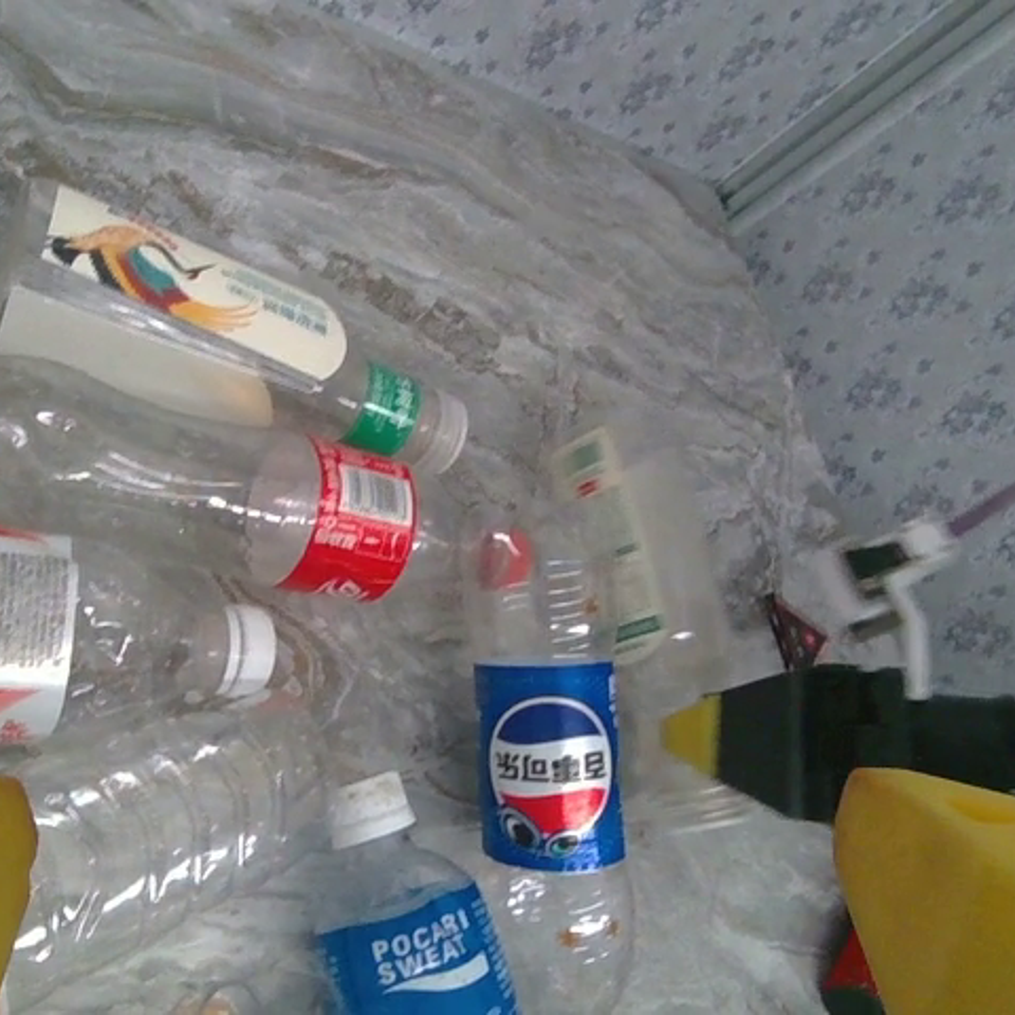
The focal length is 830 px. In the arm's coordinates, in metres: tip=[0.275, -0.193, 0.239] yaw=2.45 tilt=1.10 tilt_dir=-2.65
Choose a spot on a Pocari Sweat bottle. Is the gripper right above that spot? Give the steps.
Pocari Sweat bottle: at (400, 920)
Going straight down, the gripper lands at: (47, 907)
Error right in the image ≈ 0.112 m
Error up in the image ≈ 0.002 m
Image right, in the arm's axes = (cos(yaw), sin(yaw)) = (cos(2.45), sin(2.45)) = (-0.770, 0.638)
Image up, in the arm's axes = (-sin(yaw), cos(yaw)) = (-0.638, -0.770)
Move = error right · image right + error up · image up = 0.112 · (-0.770, 0.638) + 0.002 · (-0.638, -0.770) = (-0.088, 0.070) m
Goal = tip + move = (0.275, -0.193) + (-0.088, 0.070) = (0.187, -0.123) m
Length of the move = √((-0.088)² + 0.070²) = 0.112 m
Lined up (within 0.02 m)? 0.112 ≥ 0.02, so no
